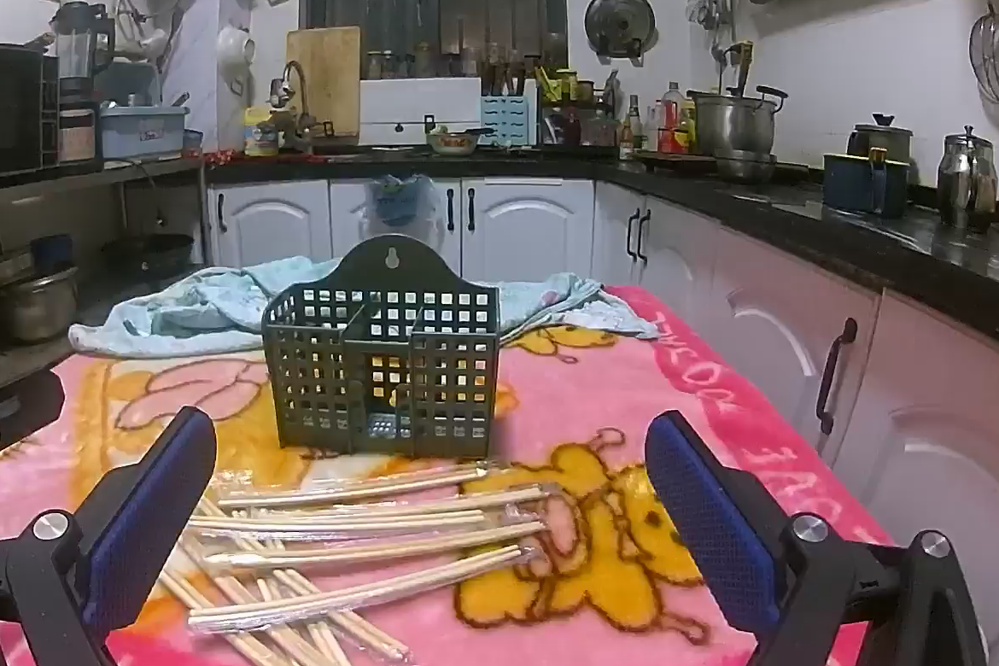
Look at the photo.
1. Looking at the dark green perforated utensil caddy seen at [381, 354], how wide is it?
0.175 metres.
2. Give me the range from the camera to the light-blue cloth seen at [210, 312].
0.642 metres.
